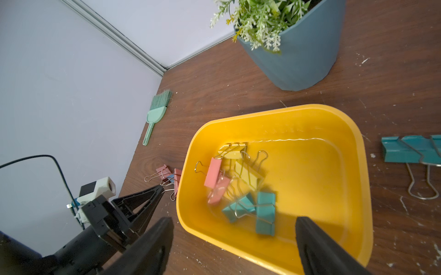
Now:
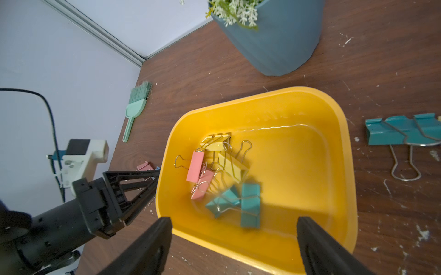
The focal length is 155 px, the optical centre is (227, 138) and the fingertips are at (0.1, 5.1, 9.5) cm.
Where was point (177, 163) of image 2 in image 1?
[197, 168]
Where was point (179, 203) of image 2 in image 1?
[196, 206]
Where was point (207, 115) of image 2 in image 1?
[225, 126]
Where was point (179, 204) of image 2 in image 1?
[196, 207]
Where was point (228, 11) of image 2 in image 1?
[255, 38]
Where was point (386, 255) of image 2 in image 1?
[402, 272]
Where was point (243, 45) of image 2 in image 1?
[265, 64]
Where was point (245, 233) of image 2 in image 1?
[259, 239]
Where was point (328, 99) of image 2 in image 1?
[344, 116]
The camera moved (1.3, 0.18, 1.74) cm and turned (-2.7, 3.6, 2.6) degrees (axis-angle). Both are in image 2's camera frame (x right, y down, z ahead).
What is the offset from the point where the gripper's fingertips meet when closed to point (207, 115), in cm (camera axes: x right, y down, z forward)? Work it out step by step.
Same point in image 1: (225, 126)
Lens distortion: small
Corrected for the turn = (225, 126) rotated by (2.7, -3.6, -2.6) degrees = (214, 119)
Parallax in x = 214 - 207 = 7 px, too small to triangulate
Depth by eye ≈ 24.6 cm
Right of the camera ≈ -3.2 cm
Down from the camera ≈ -3.4 cm
Offset = (right, down, depth) - fingertips = (-3.2, -3.4, 24.6) - (0.1, 5.1, 9.5) = (-3.3, -8.5, 15.1) cm
Between the fingers? no
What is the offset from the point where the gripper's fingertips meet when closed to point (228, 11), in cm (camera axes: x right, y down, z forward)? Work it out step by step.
Same point in image 1: (255, 38)
Lens distortion: small
Corrected for the turn = (255, 38) rotated by (2.7, -3.6, -2.6) degrees = (241, 27)
Parallax in y = 27 - 11 = 16 px
Pixels from centre = 27 - 138 = -111 px
Depth = (focal length × move down - pixels from centre × move ahead) / parallax = (155 × 0.18 - (-111) × 1.74) / 16 = (27.9 - (-193.14)) / 16 = 221.04 / 16 = 13.8 cm
Right of the camera ≈ 0.1 cm
Down from the camera ≈ -10.6 cm
Offset = (right, down, depth) - fingertips = (0.1, -10.6, 13.8) - (0.1, 5.1, 9.5) = (0.0, -15.7, 4.3) cm
Between the fingers? no
